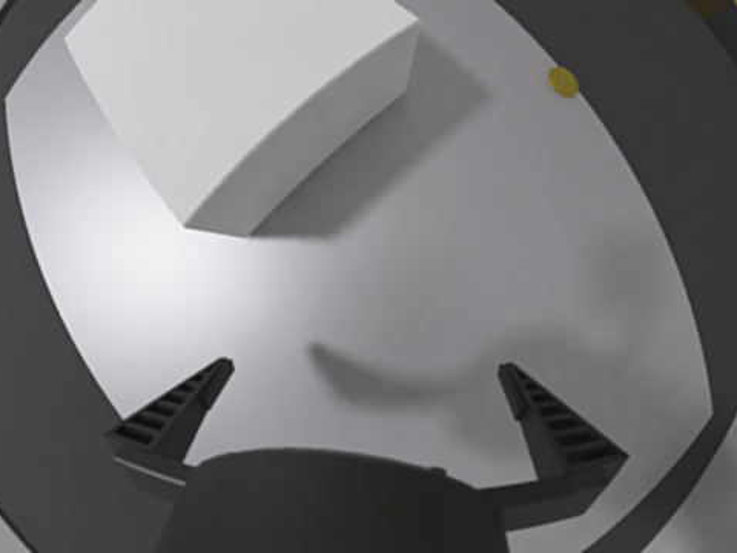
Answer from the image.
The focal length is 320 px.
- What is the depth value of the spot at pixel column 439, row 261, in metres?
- About 0.143 m
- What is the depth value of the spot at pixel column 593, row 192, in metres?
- About 0.141 m
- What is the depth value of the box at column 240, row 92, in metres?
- About 0.085 m
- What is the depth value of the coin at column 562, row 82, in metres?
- About 0.136 m
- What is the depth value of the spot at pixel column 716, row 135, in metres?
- About 0.138 m
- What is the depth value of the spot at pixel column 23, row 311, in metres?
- About 0.145 m
